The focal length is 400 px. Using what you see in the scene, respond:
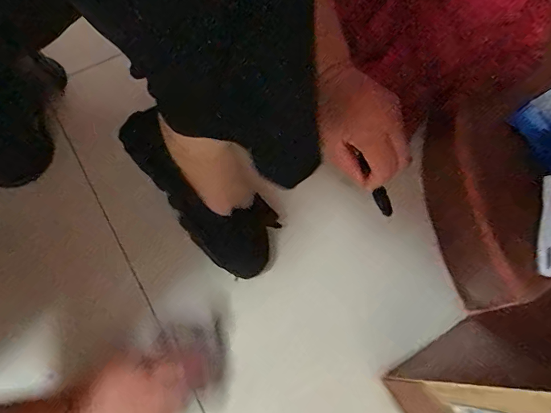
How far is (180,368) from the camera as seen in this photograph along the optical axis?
0.441m

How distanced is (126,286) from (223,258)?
128mm

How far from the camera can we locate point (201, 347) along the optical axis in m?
0.458

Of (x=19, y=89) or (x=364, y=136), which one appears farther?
(x=19, y=89)

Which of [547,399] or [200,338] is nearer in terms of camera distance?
[547,399]

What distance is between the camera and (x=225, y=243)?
47.3 centimetres

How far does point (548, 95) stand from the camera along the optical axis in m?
0.458

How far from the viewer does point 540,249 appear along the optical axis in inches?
16.37

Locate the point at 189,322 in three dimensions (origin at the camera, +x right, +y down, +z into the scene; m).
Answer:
(-0.103, 0.138, 0.469)

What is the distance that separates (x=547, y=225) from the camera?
1.358 ft

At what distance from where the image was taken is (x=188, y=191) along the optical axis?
47.0cm

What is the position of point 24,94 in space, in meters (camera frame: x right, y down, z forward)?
(-0.313, -0.139, 0.480)

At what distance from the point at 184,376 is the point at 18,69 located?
412 millimetres

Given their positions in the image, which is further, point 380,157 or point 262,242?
point 262,242

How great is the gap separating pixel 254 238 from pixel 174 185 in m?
0.115

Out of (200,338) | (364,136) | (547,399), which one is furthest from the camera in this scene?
(200,338)

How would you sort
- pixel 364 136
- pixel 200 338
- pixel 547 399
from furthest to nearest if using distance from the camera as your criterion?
pixel 200 338
pixel 364 136
pixel 547 399

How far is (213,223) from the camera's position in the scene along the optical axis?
0.474 m

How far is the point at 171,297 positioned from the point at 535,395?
368mm

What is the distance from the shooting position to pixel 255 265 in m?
0.478

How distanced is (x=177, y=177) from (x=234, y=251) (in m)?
0.111

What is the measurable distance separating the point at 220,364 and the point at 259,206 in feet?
0.619

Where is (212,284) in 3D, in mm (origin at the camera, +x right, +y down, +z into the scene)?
(-80, 97, 495)
